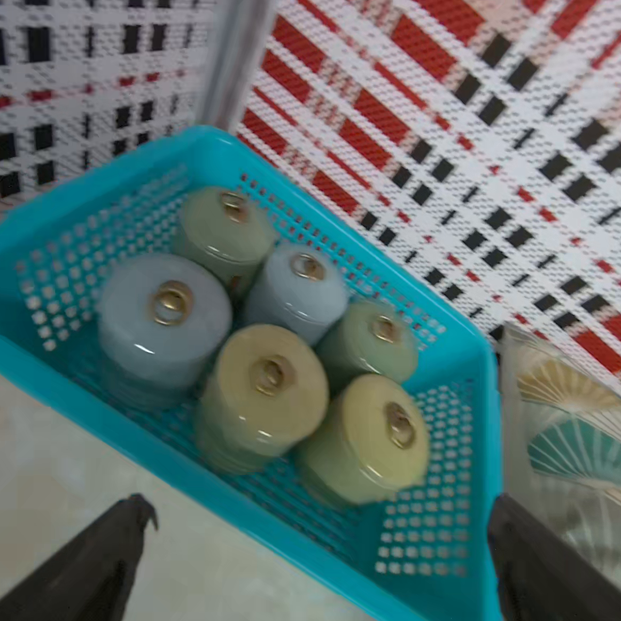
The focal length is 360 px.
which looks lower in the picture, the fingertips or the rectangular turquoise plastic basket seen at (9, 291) The fingertips.
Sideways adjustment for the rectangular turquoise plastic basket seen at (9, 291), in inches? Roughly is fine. Left 7 in.
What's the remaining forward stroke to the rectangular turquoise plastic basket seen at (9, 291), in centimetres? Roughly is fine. About 13 cm.
